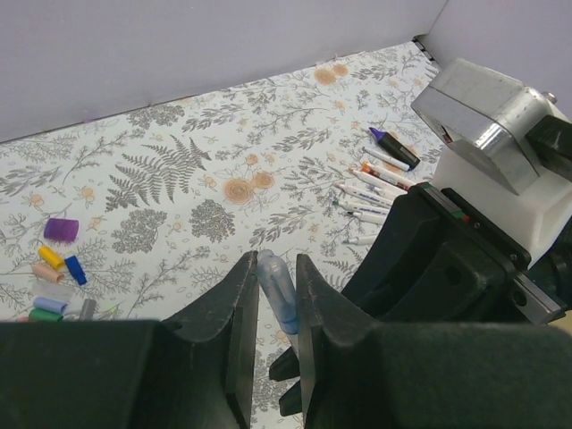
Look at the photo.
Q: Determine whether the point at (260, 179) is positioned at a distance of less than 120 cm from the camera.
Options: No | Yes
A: Yes
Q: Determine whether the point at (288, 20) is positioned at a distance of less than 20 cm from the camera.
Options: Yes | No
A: No
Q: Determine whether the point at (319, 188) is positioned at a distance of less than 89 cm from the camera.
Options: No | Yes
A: Yes
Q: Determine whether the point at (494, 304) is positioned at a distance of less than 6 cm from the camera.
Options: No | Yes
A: No
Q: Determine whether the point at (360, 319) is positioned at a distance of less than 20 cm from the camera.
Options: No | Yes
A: Yes
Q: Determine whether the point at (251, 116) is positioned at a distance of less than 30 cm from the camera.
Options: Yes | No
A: No
